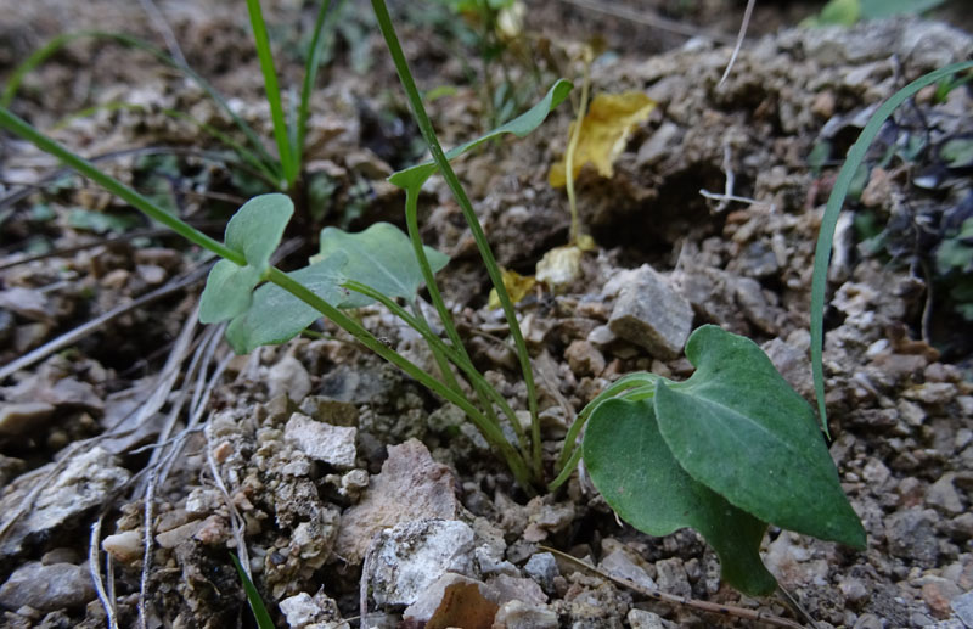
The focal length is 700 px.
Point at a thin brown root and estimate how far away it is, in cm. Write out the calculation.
Position in the image: (679, 600)
Edge pixels: (538, 546), (803, 627)
Span in pixels = √((803 − 538)² + (627 − 546)²) = 277 px
True span ≈ 3.7 cm
Distance from the camera = focal length × true span ÷ span in pixels = 700 × 3.7 ÷ 277 = 9.4 cm
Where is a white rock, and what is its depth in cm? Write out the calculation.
Position in the image: (420, 559)
Edge pixels: (372, 585), (471, 528)
Span in pixels = √((471 − 372)² + (585 − 528)²) = 114 px
True span ≈ 1.5 cm
Distance from the camera = focal length × true span ÷ span in pixels = 700 × 1.5 ÷ 114 = 9.2 cm
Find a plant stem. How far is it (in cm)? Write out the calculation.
Position in the image: (446, 313)
Edge pixels: (405, 191), (536, 478)
Span in pixels = √((536 − 405)² + (478 − 191)²) = 315 px
True span ≈ 4.6 cm
Distance from the camera = focal length × true span ÷ span in pixels = 700 × 4.6 ÷ 315 = 10.2 cm
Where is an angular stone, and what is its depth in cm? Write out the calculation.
Position in the image: (398, 498)
Edge pixels: (335, 549), (443, 465)
Span in pixels = √((443 − 335)² + (549 − 465)²) = 137 px
True span ≈ 2.0 cm
Distance from the camera = focal length × true span ÷ span in pixels = 700 × 2.0 ÷ 137 = 10.2 cm
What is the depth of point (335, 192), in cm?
16.8
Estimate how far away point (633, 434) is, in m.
0.088
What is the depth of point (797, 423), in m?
0.081
